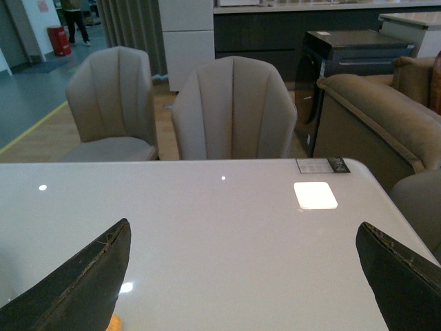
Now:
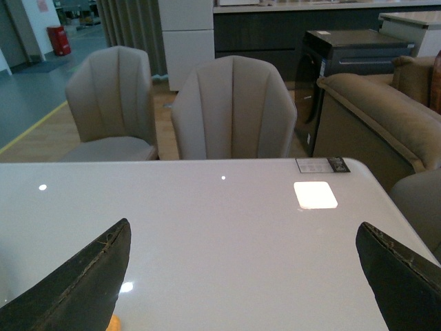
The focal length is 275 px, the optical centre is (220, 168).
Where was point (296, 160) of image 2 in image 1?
[296, 160]
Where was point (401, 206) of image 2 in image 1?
[401, 206]
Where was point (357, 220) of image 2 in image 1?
[357, 220]
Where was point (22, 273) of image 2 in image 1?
[23, 273]
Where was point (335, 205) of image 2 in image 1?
[335, 206]
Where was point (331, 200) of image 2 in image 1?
[331, 200]
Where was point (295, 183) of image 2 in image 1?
[296, 184]
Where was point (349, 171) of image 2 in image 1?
[349, 171]
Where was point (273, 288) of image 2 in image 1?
[274, 288]
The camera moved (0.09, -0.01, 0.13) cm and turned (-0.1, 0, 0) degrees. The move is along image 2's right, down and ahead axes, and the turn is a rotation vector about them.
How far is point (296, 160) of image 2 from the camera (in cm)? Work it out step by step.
In image 1: (296, 160)
Lens distortion: small
With the camera's turn undone = (296, 160) rotated by (0.1, 0, 0) degrees = (296, 160)
Parallax in x = 296 − 296 = 0 px, too small to triangulate
Depth ≈ 86.7 cm
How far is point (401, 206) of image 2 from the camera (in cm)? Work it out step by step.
In image 1: (401, 206)
Lens distortion: small
With the camera's turn undone = (401, 206) rotated by (0.1, 0, 0) degrees = (401, 206)
Parallax in x = 401 − 401 = 0 px, too small to triangulate
Depth ≈ 65.8 cm
